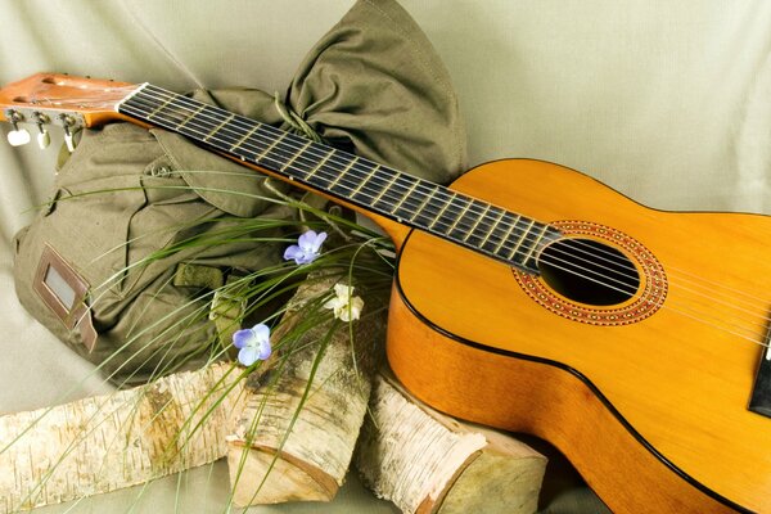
how long is the leather patch on bag near (64, 294) actually, not in the image
Report lengths in cm. Digits only.

10.5

how wide would u say the birch log near (307, 425) is
Report lengths in cm. Digits only.

9.7

Estimate the actual length of the fretboard near (350, 177). Report lengths in cm. Digits only.

39.2

